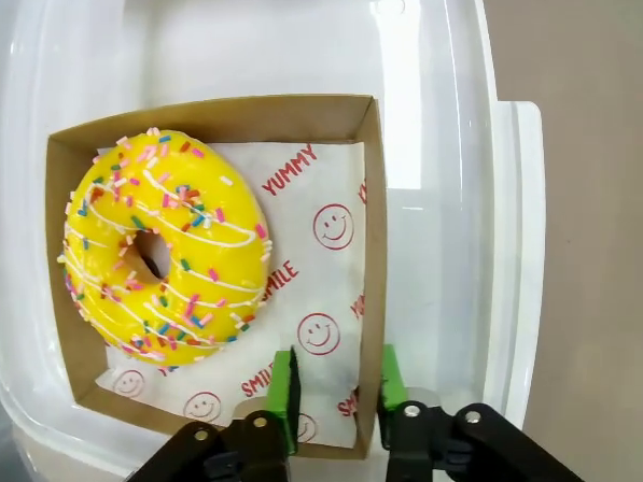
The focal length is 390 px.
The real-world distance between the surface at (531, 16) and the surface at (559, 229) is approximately 10 centimetres.
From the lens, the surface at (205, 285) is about 13 centimetres away.
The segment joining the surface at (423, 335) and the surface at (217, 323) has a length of 8 centimetres.
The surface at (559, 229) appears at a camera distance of 14 centimetres.
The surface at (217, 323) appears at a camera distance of 13 centimetres.
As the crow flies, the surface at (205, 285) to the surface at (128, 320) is 4 centimetres.
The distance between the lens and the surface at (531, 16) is 13 centimetres.
